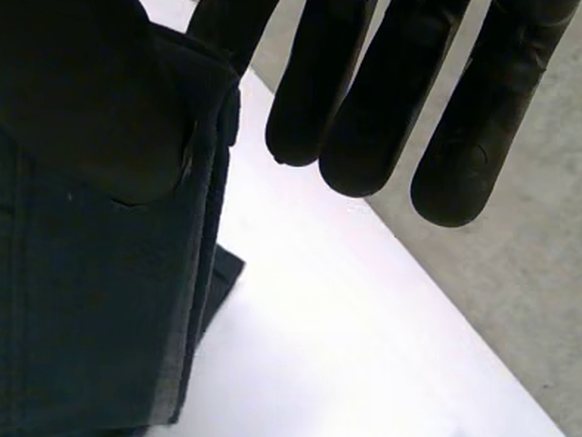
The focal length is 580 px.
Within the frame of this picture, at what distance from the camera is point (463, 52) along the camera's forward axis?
640 millimetres

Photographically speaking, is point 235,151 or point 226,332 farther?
point 235,151

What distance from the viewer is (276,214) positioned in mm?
547

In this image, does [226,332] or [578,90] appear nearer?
[226,332]

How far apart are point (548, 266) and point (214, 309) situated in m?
0.391

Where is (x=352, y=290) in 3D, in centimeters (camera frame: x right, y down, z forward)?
(5.6, 6.6, 54.1)

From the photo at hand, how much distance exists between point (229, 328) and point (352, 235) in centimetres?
25.6

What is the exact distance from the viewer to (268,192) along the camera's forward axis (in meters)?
0.566

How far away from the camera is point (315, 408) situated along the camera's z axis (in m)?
0.398

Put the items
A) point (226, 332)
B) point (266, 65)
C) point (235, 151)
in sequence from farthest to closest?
point (266, 65) → point (235, 151) → point (226, 332)

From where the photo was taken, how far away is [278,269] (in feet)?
1.593

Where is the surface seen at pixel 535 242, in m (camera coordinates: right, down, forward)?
(0.258, 0.026, 0.623)

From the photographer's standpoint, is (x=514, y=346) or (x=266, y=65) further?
(x=266, y=65)

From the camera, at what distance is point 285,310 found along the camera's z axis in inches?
17.81

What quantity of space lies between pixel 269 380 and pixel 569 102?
42.1 cm

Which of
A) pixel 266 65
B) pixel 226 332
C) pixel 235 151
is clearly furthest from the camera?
pixel 266 65

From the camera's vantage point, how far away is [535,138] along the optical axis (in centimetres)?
61.1

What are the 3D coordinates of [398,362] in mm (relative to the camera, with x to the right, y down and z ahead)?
(92, 124, 505)

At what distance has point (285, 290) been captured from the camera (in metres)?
0.472

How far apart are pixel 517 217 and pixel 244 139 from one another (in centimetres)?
30.4

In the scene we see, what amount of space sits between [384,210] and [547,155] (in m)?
0.191

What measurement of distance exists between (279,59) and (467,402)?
47.4cm

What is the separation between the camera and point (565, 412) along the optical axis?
626 mm
